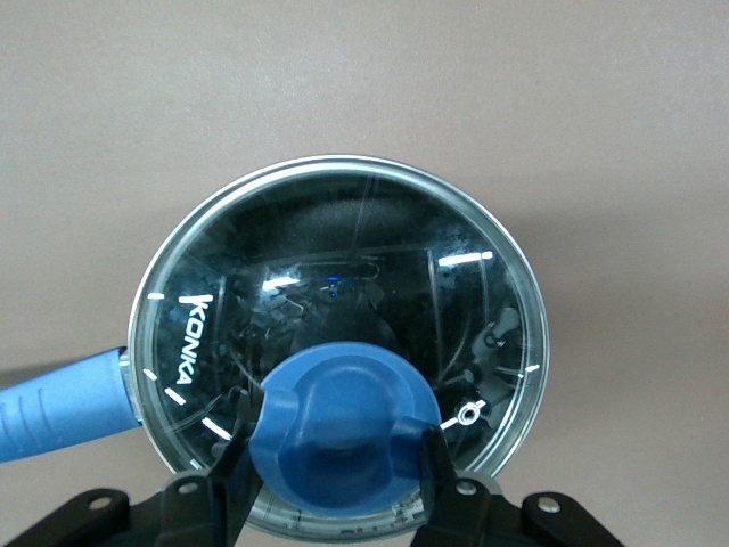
How far back from the lens is pixel (114, 380)? Answer: 0.192 meters
distance camera pixel (638, 194) Answer: 0.260 meters
Give me the range from the camera to pixel (80, 508). Answer: 0.103 meters
What distance separates pixel (485, 165) from the camera? Answer: 0.253 meters
Estimate the distance between the camera and pixel (125, 256). Answer: 0.256 meters
Of pixel (26, 391) and pixel (182, 516), is the latter farther from the camera? Answer: No
What's the distance between pixel (26, 391) and pixel (638, 194)? Answer: 0.332 meters
